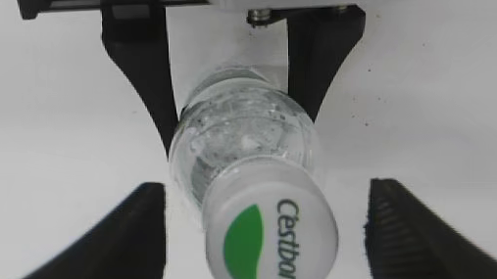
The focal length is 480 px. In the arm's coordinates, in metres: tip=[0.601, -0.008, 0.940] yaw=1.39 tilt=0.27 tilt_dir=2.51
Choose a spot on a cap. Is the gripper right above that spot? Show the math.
Cap: at (271, 238)
Spot straight below the gripper: (270, 217)
Offset right in the image ≈ -0.002 m
Offset up in the image ≈ 0.001 m
Image right, in the arm's axes = (cos(yaw), sin(yaw)) = (cos(1.39), sin(1.39)) = (0.180, 0.984)
Image up, in the arm's axes = (-sin(yaw), cos(yaw)) = (-0.984, 0.180)
Move = offset right · image right + offset up · image up = -0.002 · (0.180, 0.984) + 0.001 · (-0.984, 0.180) = (-0.001, -0.002) m
Target = tip + move = (0.601, -0.008) + (-0.001, -0.002) = (0.600, -0.010) m
Distance to move = √((-0.001)² + (-0.002)²) = 0.002 m
Lined up (within 0.02 m)? 0.002 < 0.02, so yes
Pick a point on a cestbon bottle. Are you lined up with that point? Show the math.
Cestbon bottle: at (244, 135)
Spot straight below the gripper: (270, 217)
Offset right in the image ≈ -0.003 m
Offset up in the image ≈ 0.013 m
Image right, in the arm's axes = (cos(yaw), sin(yaw)) = (cos(1.39), sin(1.39)) = (0.180, 0.984)
Image up, in the arm's axes = (-sin(yaw), cos(yaw)) = (-0.984, 0.180)
Move = offset right · image right + offset up · image up = -0.003 · (0.180, 0.984) + 0.013 · (-0.984, 0.180) = (-0.013, -0.001) m
Target = tip + move = (0.601, -0.008) + (-0.013, -0.001) = (0.588, -0.009) m
Distance to move = √((-0.013)² + (-0.001)²) = 0.013 m
Lined up (within 0.02 m)? 0.013 < 0.02, so yes
